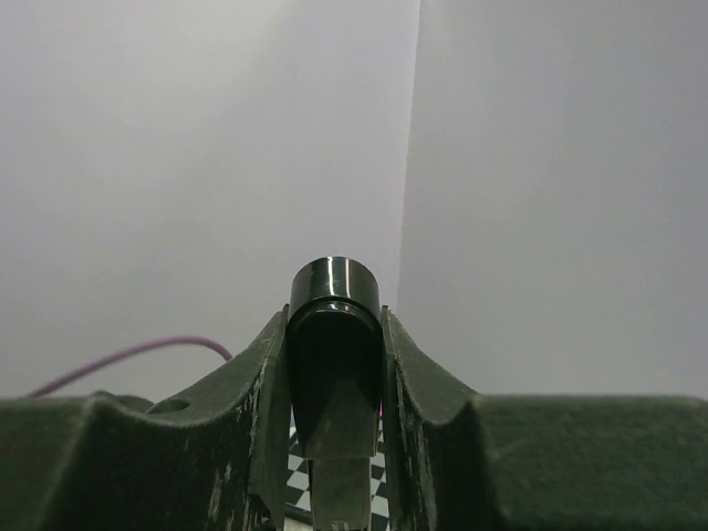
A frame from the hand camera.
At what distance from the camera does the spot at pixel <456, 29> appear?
Around 83.3 centimetres.
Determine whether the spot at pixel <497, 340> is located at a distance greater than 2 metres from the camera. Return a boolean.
False
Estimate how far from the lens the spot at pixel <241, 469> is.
Around 7.3 centimetres.
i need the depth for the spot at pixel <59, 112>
Around 61.0 centimetres.
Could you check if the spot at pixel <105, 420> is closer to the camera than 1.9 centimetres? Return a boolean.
False
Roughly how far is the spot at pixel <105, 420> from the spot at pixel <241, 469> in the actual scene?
Around 3.9 centimetres.
